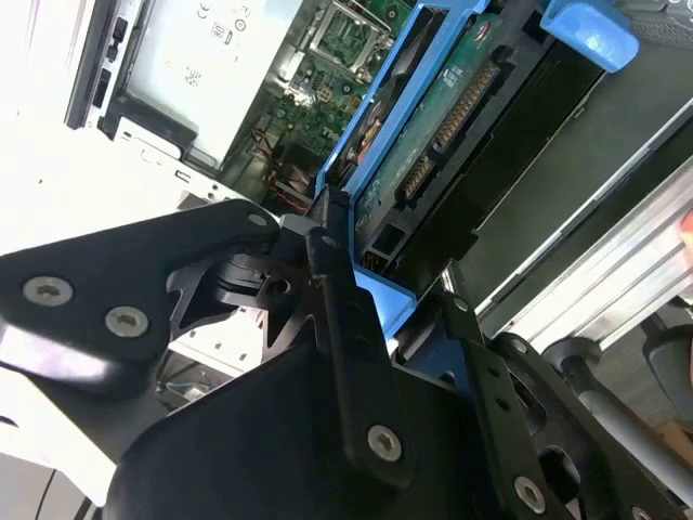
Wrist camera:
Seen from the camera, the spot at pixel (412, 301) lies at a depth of 0.127 meters.
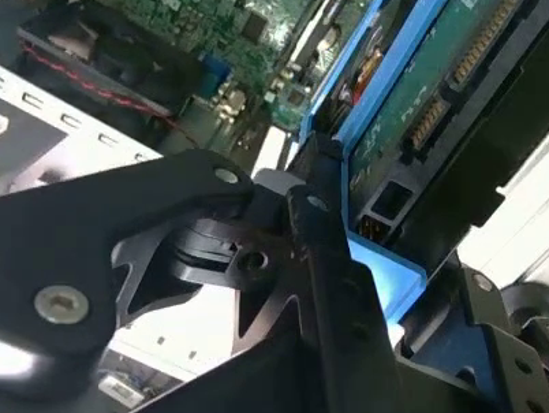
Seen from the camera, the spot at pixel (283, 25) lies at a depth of 0.424 meters.
